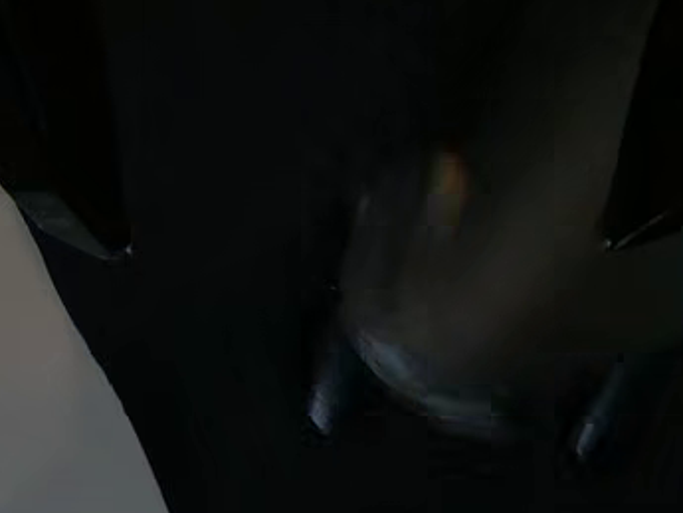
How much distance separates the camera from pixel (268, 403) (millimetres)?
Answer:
Close to 573 mm.
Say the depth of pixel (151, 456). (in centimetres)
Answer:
About 55.9 cm.
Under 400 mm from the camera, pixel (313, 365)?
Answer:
No
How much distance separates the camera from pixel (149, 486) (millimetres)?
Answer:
Around 536 mm.
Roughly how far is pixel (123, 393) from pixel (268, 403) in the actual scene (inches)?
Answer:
About 4.2 in apart.
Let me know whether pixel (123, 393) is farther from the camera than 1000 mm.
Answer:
No
